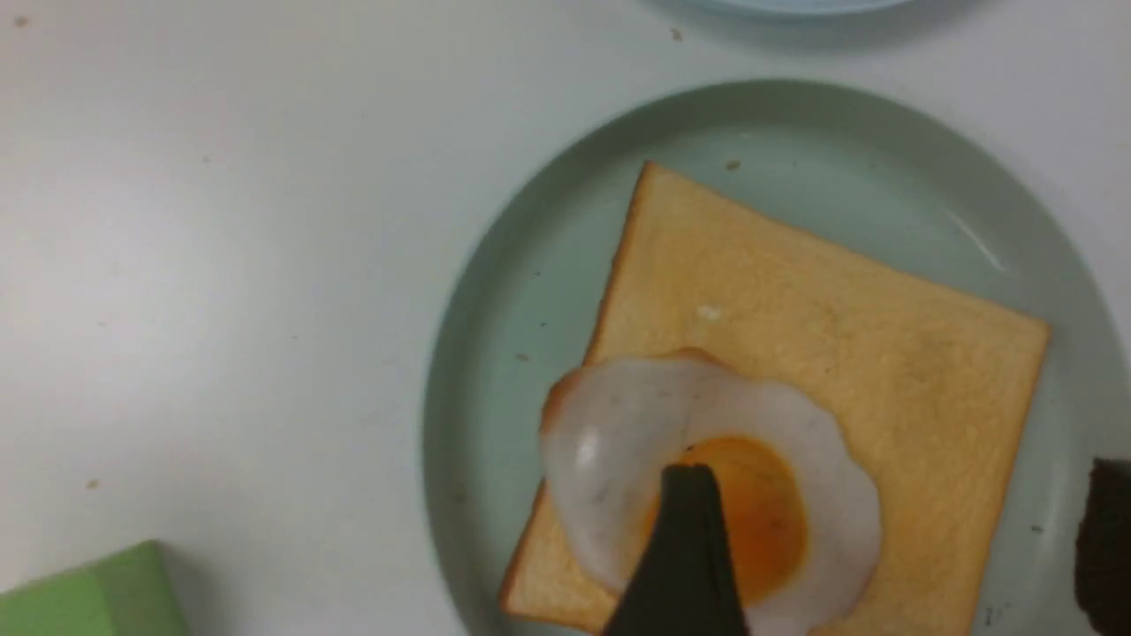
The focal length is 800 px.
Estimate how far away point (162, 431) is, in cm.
19.7
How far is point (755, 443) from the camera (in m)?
0.19
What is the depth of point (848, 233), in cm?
22.1
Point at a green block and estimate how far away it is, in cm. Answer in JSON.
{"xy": [89, 596], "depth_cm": 16.2}
